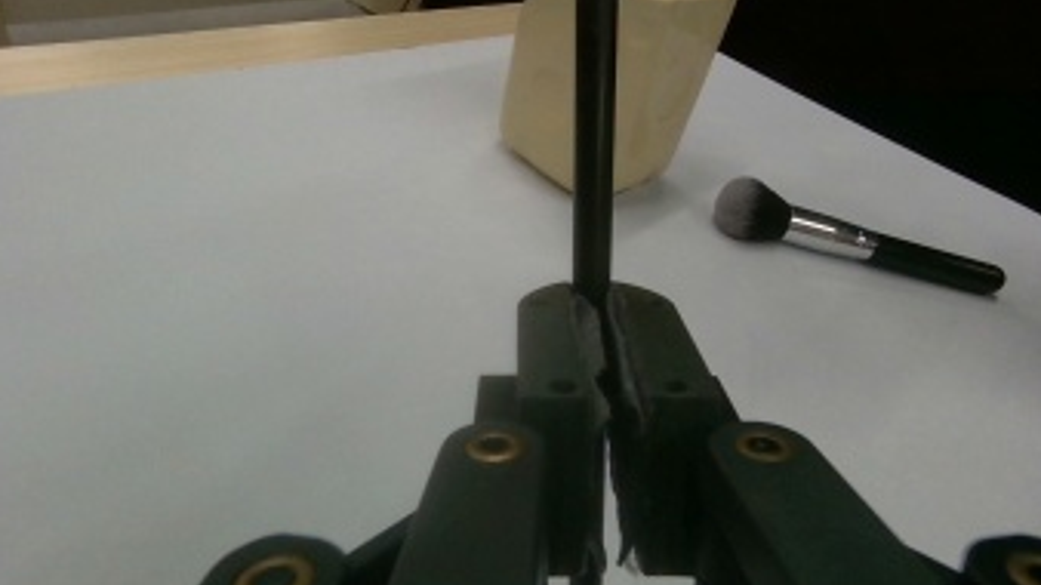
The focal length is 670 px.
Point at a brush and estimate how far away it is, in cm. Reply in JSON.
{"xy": [756, 217], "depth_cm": 34.5}
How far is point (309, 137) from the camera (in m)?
0.338
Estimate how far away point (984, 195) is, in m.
0.472
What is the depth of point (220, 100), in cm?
34.6
